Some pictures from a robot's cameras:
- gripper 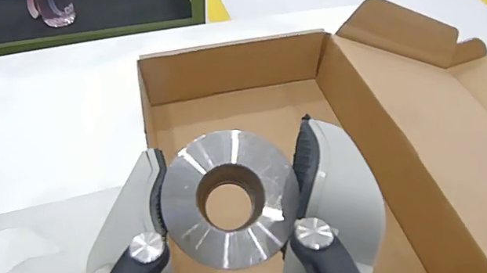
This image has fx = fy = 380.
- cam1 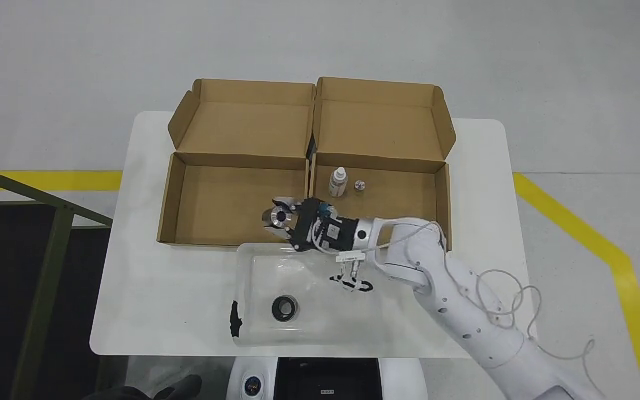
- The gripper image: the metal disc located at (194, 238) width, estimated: 3.8 cm
